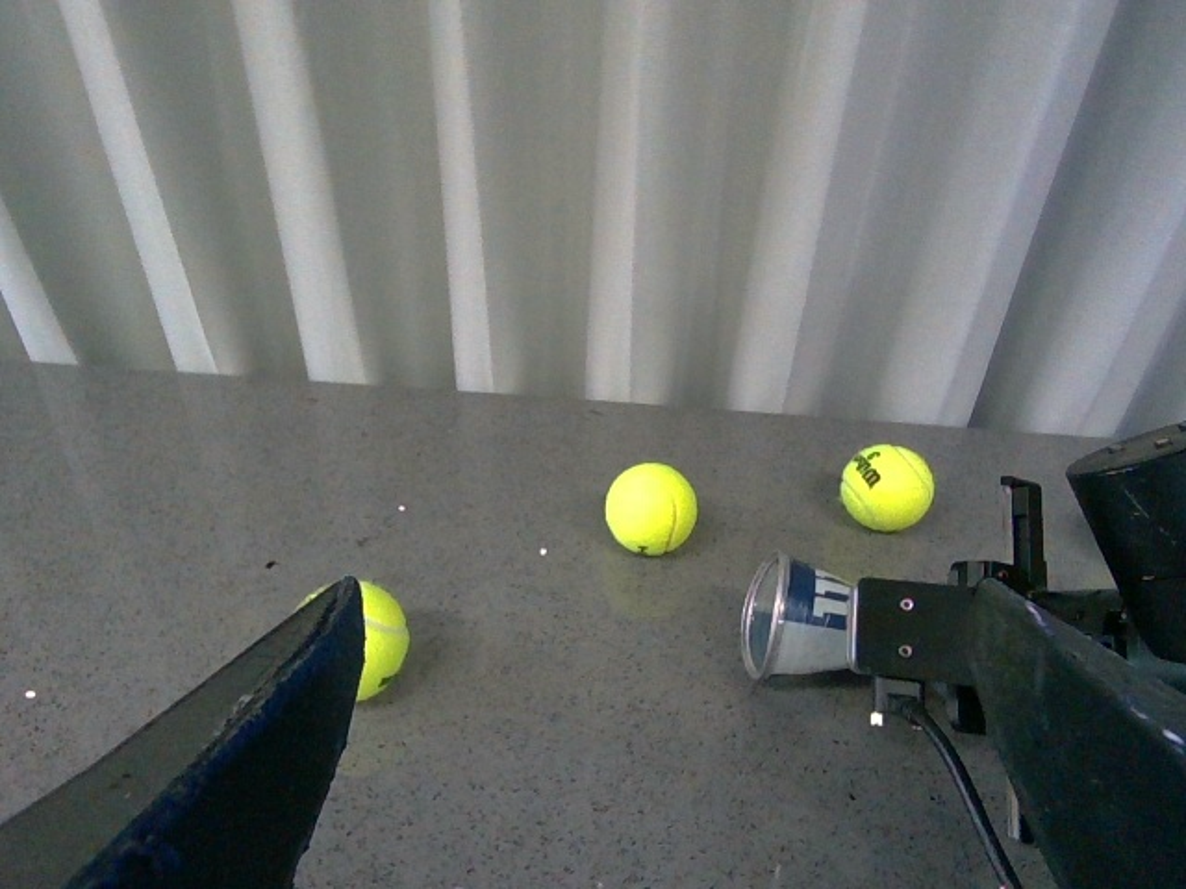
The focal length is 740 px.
The range from the camera to the tennis ball at (x=653, y=499) is 52.2cm.
The tennis ball at (x=653, y=499) measures 6.4cm across.
